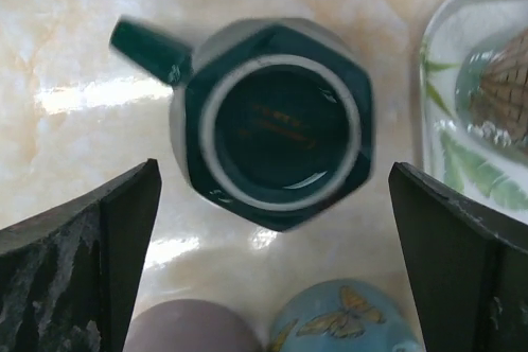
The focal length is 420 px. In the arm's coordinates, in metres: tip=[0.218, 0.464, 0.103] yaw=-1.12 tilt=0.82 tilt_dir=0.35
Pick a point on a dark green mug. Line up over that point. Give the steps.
Dark green mug: pixel (273, 101)
Where the gripper would land: (275, 171)
Offset right in the picture ≈ -0.003 m
Offset up in the picture ≈ 0.025 m
Picture right, in the arm's axes = (cos(yaw), sin(yaw)) = (cos(-1.12), sin(-1.12)) = (0.436, -0.900)
Picture up, in the arm's axes = (-sin(yaw), cos(yaw)) = (0.900, 0.436)
Move = offset right × picture right + offset up × picture up = -0.003 × (0.436, -0.900) + 0.025 × (0.900, 0.436) = (0.021, 0.014) m
New position = tip + move = (0.218, 0.464) + (0.021, 0.014) = (0.239, 0.478) m
Length of the move = √(0.021² + 0.014²) = 0.025 m
Lined up before the move (within 0.02 m)? 0.025 ≥ 0.02, so no
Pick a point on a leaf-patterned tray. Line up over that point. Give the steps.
Leaf-patterned tray: pixel (488, 10)
Where the gripper would land: (275, 171)
Offset right in the picture ≈ 0.127 m
Offset up in the picture ≈ 0.075 m
Picture right, in the arm's axes = (cos(yaw), sin(yaw)) = (cos(-1.12), sin(-1.12)) = (0.436, -0.900)
Picture up, in the arm's axes = (-sin(yaw), cos(yaw)) = (0.900, 0.436)
Move = offset right × picture right + offset up × picture up = 0.127 × (0.436, -0.900) + 0.075 × (0.900, 0.436) = (0.123, -0.082) m
New position = tip + move = (0.218, 0.464) + (0.123, -0.082) = (0.341, 0.382) m
Length of the move = √(0.123² + (-0.082)²) = 0.148 m
Lined up before the move (within 0.02 m)? 0.148 ≥ 0.02, so no
